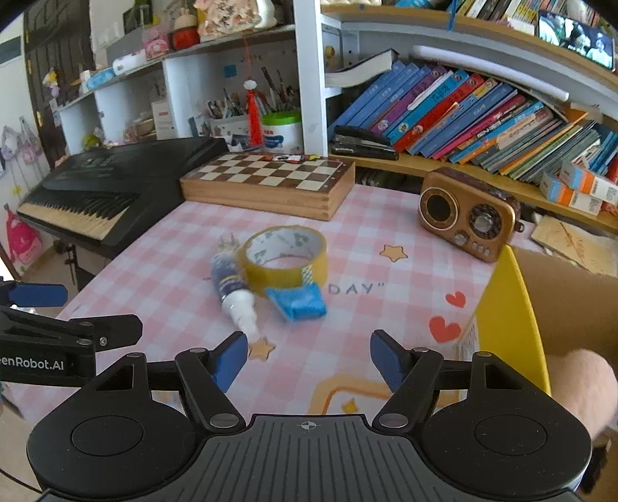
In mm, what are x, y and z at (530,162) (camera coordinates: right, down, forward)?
(426, -203, 412)

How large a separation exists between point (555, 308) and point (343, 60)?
685 mm

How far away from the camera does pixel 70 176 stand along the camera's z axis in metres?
0.658

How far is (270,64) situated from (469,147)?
0.572 metres

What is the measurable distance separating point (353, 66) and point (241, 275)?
40.4 cm

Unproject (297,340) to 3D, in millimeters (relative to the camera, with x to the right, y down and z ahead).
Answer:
(-12, 67, 258)

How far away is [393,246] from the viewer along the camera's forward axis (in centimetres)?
35.9

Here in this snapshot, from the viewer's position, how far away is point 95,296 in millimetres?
310

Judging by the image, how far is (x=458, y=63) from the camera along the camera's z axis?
13.57 inches

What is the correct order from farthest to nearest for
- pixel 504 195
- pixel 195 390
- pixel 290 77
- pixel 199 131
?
1. pixel 199 131
2. pixel 290 77
3. pixel 504 195
4. pixel 195 390

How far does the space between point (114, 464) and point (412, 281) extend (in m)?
0.313

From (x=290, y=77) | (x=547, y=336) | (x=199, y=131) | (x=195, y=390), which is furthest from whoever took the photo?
(x=199, y=131)

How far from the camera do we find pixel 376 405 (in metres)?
0.205

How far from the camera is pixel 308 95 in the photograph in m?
0.431

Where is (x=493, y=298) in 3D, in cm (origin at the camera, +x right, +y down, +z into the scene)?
(12.9, 2.2, 17.4)

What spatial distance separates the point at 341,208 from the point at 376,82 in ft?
0.880

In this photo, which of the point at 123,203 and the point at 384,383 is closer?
the point at 384,383

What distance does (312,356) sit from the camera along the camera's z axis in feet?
0.803

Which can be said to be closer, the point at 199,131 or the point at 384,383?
the point at 384,383

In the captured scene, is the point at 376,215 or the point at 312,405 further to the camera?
the point at 376,215

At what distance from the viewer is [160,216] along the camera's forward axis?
451mm

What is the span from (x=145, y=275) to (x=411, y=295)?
0.329 metres

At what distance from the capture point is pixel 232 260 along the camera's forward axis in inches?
11.94
